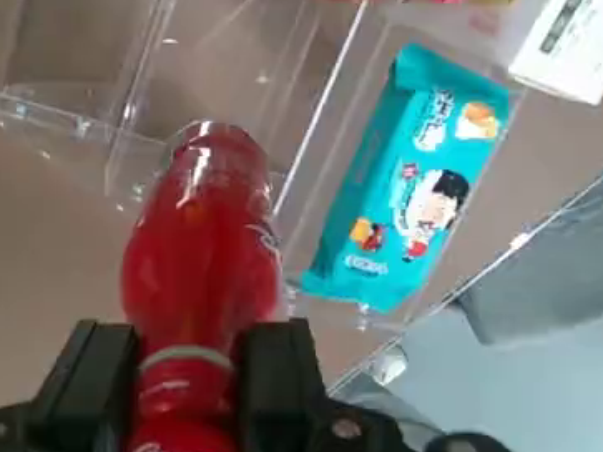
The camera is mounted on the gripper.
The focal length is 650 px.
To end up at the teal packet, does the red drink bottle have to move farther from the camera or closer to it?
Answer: farther
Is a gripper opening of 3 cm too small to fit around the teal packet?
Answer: Yes.
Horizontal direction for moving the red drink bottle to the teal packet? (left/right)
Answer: right
